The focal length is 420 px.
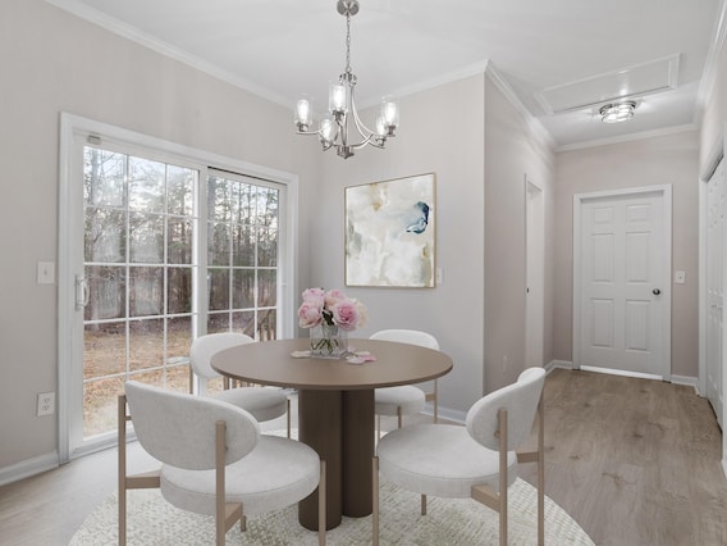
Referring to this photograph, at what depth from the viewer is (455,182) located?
3289 mm

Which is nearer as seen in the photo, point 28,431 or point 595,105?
point 28,431

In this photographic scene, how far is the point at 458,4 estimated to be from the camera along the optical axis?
2.43 m

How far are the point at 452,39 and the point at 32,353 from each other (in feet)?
10.2

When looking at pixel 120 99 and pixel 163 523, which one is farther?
pixel 120 99

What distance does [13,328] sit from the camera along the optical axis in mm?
2145

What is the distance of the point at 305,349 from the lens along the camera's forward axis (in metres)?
2.17

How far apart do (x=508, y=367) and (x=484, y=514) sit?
181 centimetres

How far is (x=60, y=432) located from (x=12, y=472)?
0.26m

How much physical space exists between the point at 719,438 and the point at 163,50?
4.55m

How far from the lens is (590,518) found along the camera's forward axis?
76.7 inches

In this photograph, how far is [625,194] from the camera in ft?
15.6

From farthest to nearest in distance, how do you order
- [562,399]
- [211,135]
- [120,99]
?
[562,399]
[211,135]
[120,99]

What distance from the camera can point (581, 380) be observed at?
4545mm

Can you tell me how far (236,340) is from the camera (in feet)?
7.86

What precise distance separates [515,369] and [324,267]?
6.31ft

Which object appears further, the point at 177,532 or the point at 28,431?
the point at 28,431

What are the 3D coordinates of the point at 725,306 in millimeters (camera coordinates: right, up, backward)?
(2112, -198, -2555)

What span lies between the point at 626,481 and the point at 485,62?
277cm

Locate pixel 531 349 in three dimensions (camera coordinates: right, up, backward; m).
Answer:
(1.76, -0.80, -4.52)

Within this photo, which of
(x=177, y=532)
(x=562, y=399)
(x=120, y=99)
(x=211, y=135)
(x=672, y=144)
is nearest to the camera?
(x=177, y=532)

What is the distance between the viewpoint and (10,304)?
2135 mm

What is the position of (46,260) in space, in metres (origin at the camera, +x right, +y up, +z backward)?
(-1.74, 0.07, -2.27)
